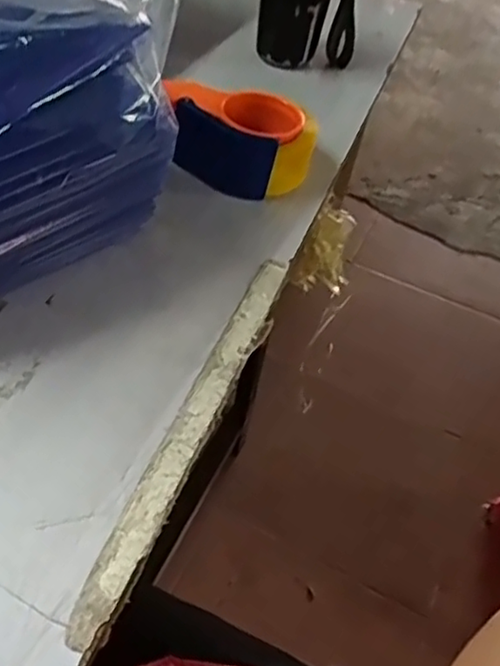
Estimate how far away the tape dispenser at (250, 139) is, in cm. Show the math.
Edges: (177, 137), (317, 137)
Actual size ≈ 13.1 cm
Size in pixels = 317 - 177 = 140 px
Focal length ≈ 660 px
Depth = focal length * actual size / size in pixels = 660 * 13.1 / 140 = 61.8 cm
